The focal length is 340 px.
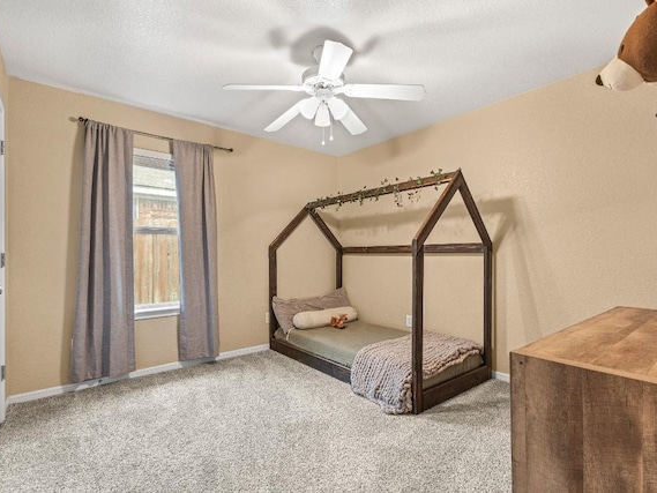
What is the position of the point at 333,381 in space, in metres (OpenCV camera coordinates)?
(0.04, 1.20, 3.05)

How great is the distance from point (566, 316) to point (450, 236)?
118 cm

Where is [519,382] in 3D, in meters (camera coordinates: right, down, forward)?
(0.63, 0.45, 1.15)

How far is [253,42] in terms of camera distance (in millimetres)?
2235

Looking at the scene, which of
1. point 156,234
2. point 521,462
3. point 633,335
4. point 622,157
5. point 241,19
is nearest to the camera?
point 521,462

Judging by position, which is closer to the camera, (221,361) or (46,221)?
(46,221)

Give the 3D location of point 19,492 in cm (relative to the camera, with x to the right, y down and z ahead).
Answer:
(-151, 120, 166)

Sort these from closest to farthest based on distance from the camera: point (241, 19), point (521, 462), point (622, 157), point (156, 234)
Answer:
point (521, 462) → point (241, 19) → point (622, 157) → point (156, 234)

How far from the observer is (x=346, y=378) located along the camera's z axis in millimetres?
2996

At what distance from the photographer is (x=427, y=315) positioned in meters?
3.64

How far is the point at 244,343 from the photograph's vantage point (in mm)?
3852

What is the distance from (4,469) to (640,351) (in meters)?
3.01

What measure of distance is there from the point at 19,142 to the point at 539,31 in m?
3.78

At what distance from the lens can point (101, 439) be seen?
213 cm

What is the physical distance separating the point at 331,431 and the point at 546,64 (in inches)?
118

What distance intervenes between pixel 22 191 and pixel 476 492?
3.63 metres

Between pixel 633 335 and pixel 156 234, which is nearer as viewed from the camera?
pixel 633 335

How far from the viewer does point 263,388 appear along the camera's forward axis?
9.53 ft

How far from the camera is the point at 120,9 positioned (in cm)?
193

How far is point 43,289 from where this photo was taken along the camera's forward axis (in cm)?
273

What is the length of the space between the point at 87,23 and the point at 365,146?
3.02 m

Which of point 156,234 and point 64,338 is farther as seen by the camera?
point 156,234

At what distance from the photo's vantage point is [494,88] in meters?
2.87
